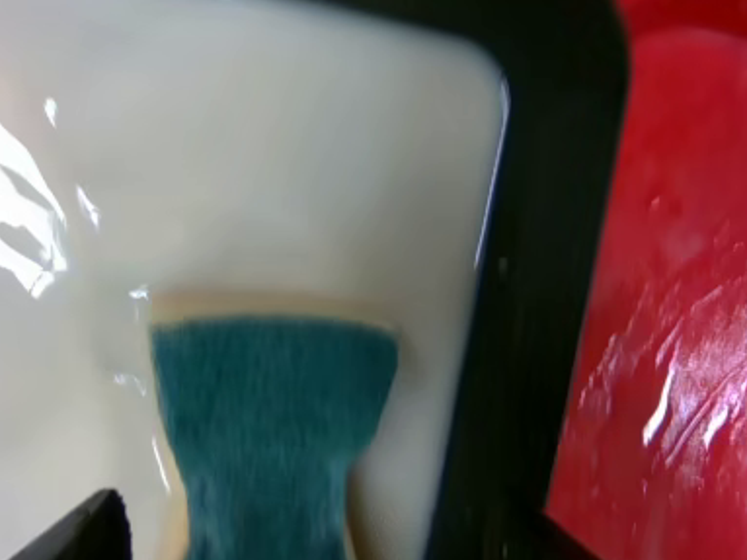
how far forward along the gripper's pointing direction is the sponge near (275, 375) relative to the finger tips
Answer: 41mm.
